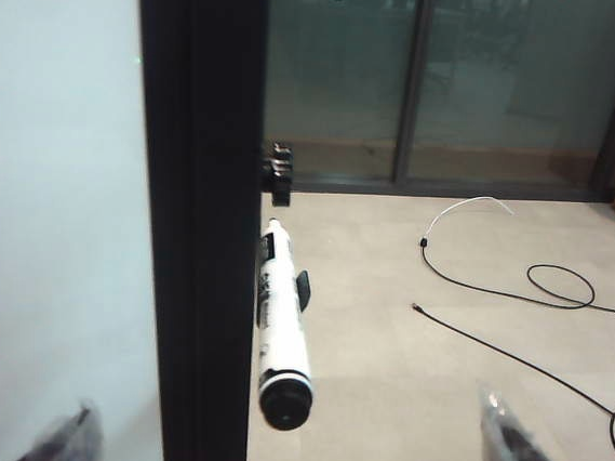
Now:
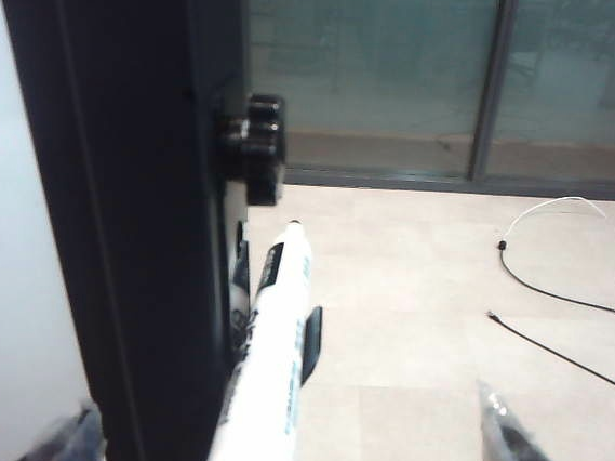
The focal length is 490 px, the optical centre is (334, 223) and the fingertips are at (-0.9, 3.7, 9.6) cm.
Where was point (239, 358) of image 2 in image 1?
[264, 297]
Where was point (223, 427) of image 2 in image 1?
[267, 329]
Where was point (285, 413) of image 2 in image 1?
[297, 322]
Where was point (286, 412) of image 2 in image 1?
[298, 322]
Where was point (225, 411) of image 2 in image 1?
[264, 323]
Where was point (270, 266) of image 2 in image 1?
[267, 248]
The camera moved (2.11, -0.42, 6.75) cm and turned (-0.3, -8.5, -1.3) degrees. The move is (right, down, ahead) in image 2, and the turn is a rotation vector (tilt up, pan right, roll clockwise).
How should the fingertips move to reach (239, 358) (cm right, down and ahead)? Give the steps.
Match in image 1: (264, 297)
Lens distortion: small
With the camera's turn undone = (264, 297) rotated by (0.3, 8.5, 1.3) degrees = (336, 293)
Disparity in x = 336 - 239 = 97 px
Pixels from centre = 336 - 334 = 2 px
Depth = (focal length * move right - pixels from centre * move ahead) / disparity = (490 * 2.11 - 2 * 6.75) / 97 = (1033.9 - 13.5) / 97 = 1020.4 / 97 = 10.5 cm
Right of the camera = (x - centre x) * depth / focal length = (239 - 334) * 10.5 / 490 = -2.0 cm
Down from the camera = (y - centre y) * depth / focal length = (358 - 223) * 10.5 / 490 = 2.9 cm
From the fingertips = (right, down, depth) - fingertips = (-2.0, 2.9, 10.5) - (-0.9, 3.7, 9.6) = (-1.1, -0.8, 0.9) cm
Between the fingers? maybe
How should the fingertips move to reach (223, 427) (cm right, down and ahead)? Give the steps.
Match in image 1: (267, 329)
Lens distortion: small
With the camera's turn undone = (267, 329) rotated by (0.3, 8.5, 1.3) degrees = (338, 325)
Disparity in x = 338 - 223 = 115 px
Pixels from centre = 338 - 334 = 4 px
Depth = (focal length * move right - pixels from centre * move ahead) / disparity = (490 * 2.11 - 4 * 6.75) / 115 = (1033.9 - 27) / 115 = 1006.9 / 115 = 8.8 cm
Right of the camera = (x - centre x) * depth / focal length = (223 - 334) * 8.8 / 490 = -2.0 cm
Down from the camera = (y - centre y) * depth / focal length = (427 - 223) * 8.8 / 490 = 3.7 cm
From the fingertips = (right, down, depth) - fingertips = (-2.0, 3.7, 8.8) - (-0.9, 3.7, 9.6) = (-1.1, 0.0, -0.8) cm
Between the fingers? yes
